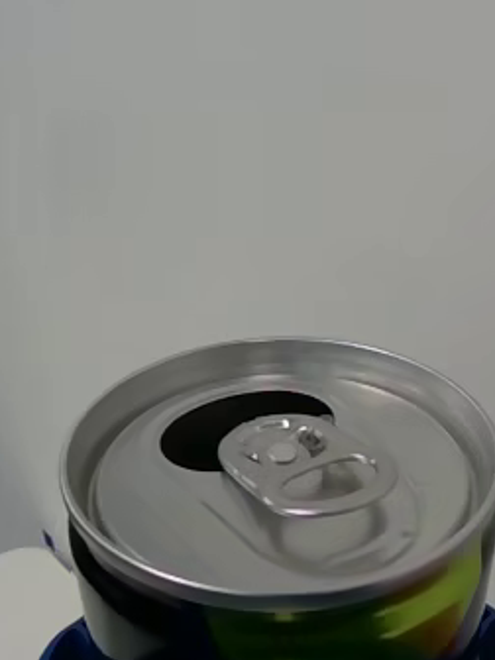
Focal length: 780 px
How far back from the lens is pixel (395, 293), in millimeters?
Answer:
It's about 299 mm away.
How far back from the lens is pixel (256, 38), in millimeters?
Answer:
It's about 329 mm away.
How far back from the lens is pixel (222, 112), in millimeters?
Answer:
It's about 363 mm away.
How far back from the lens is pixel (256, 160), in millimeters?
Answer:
It's about 350 mm away.
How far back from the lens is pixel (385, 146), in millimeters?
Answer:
It's about 284 mm away.
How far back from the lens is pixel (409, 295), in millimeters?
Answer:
It's about 293 mm away.
